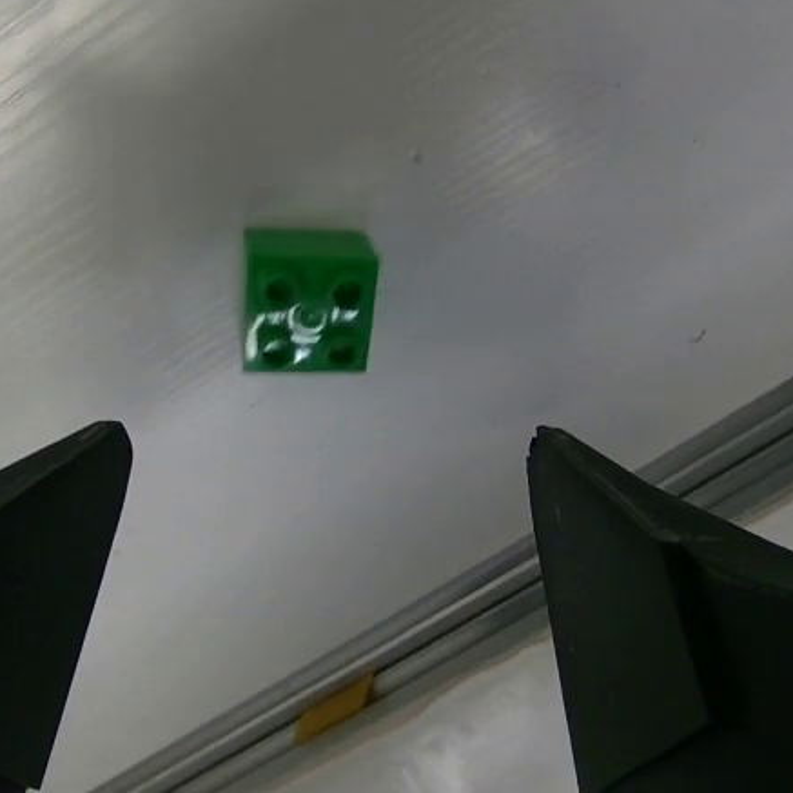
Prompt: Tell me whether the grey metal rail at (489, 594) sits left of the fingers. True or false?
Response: False

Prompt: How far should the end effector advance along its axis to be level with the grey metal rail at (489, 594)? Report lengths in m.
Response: 0.019 m

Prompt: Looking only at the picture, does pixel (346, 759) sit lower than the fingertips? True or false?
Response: True

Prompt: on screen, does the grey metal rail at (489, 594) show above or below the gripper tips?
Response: Below

